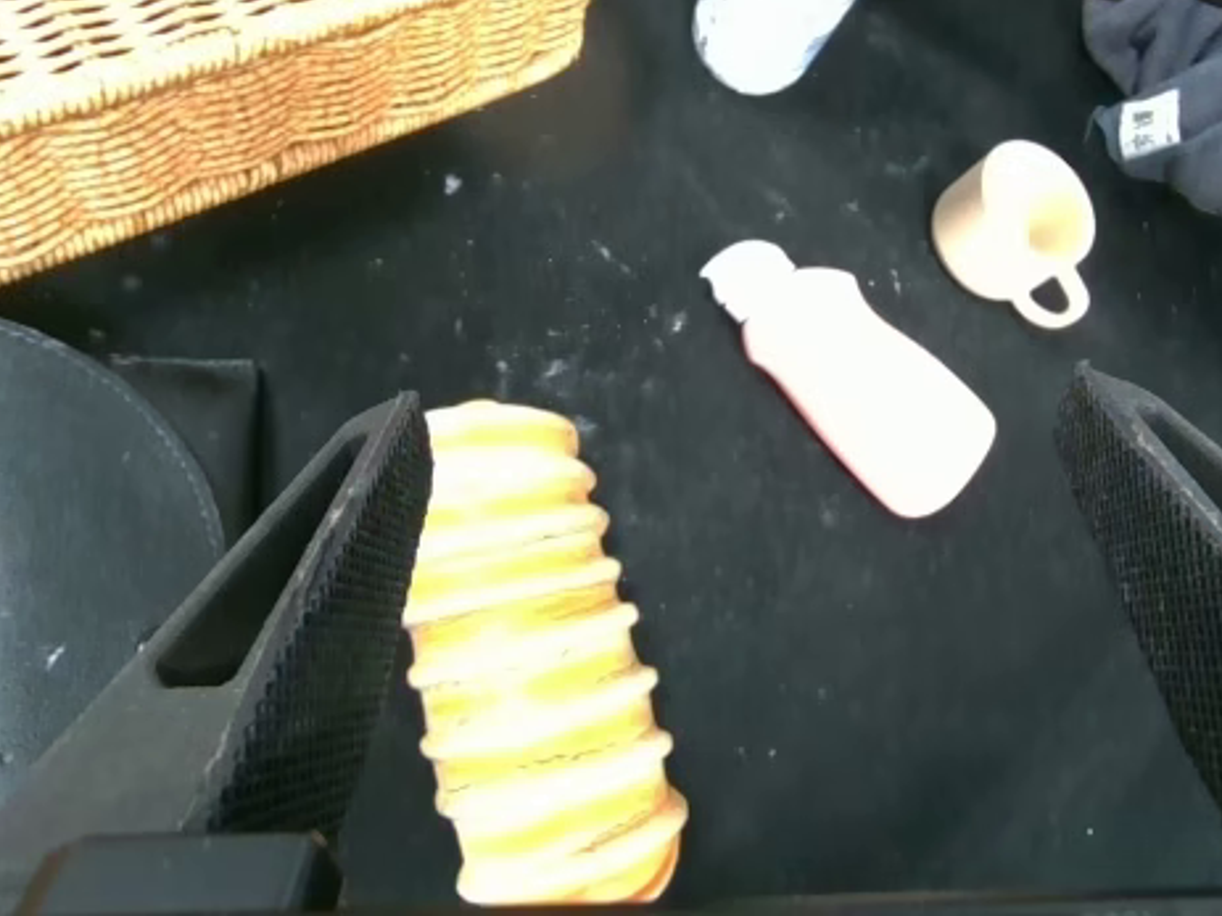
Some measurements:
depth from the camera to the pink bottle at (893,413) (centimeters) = 29
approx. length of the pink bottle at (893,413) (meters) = 0.12
